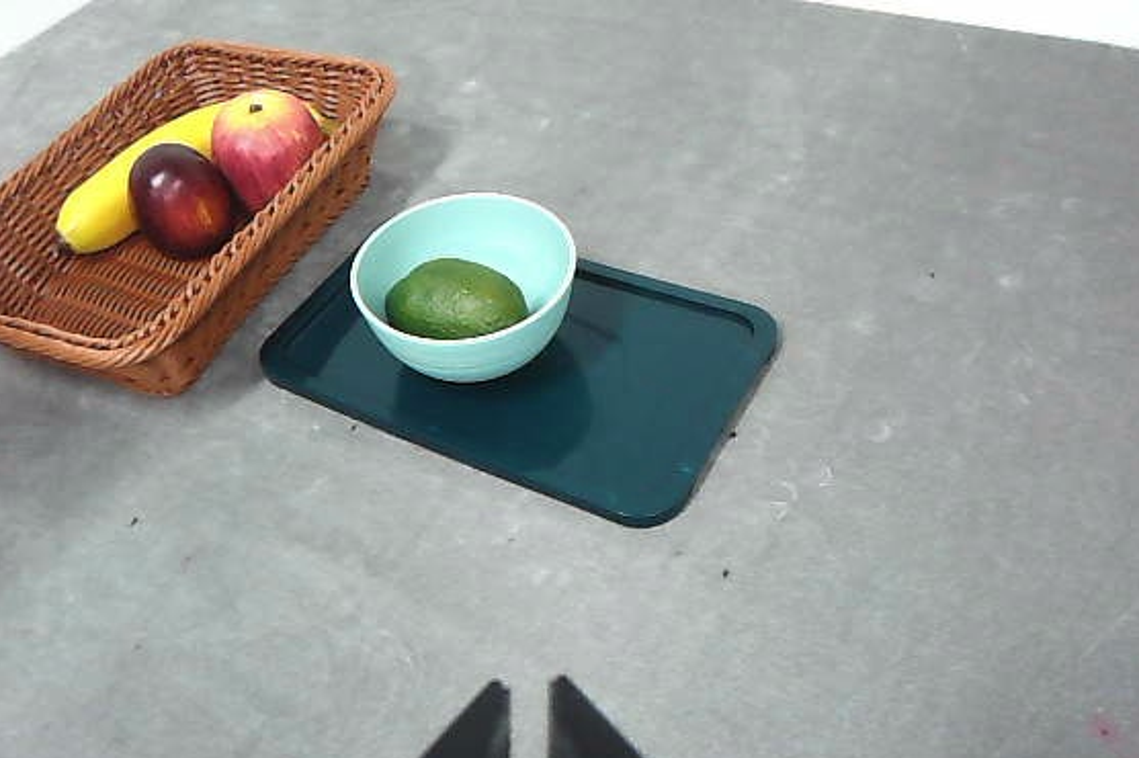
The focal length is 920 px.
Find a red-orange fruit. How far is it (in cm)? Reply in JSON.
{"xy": [265, 144], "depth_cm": 56.0}
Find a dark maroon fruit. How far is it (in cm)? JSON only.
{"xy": [183, 199], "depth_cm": 55.9}
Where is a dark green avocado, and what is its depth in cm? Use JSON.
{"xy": [457, 302], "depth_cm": 48.1}
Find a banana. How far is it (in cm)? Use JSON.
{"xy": [115, 189], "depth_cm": 58.2}
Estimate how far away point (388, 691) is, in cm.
40.8
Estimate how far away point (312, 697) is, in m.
0.409
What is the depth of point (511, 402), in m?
0.504
